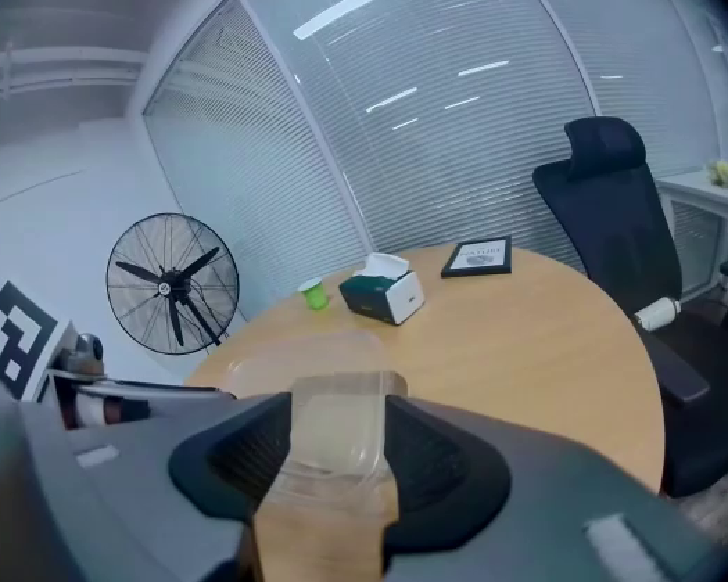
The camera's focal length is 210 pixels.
Which is the more faraway one, point 479,209 or point 183,157? -> point 183,157
Need depth of point 205,331 from the camera. Give it in cm. No need to be exact. Digits only. -> 98
From where this photo was taken, how far away is point 494,337 in cm? No need to be exact. Digits only. -> 27
How far off is point 161,266 from whoever took this picture in cm? No need to be exact. Digits only. -> 77
